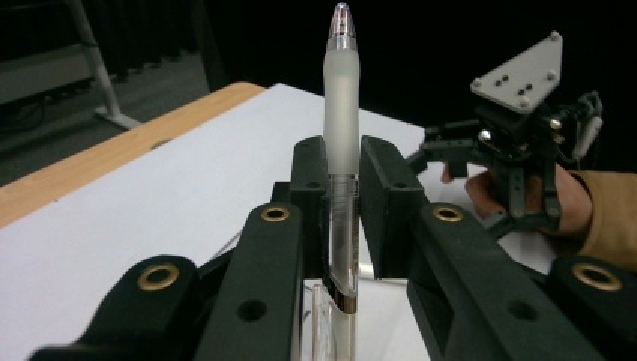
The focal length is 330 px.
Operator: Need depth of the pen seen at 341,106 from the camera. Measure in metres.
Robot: 0.10 metres.
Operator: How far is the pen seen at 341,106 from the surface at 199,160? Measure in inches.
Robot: 14 inches.
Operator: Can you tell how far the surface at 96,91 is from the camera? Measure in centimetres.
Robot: 201 centimetres.
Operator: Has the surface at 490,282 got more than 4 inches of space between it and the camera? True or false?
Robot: False.
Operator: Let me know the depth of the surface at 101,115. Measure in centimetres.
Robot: 173 centimetres.
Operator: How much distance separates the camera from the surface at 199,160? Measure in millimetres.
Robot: 415 millimetres.
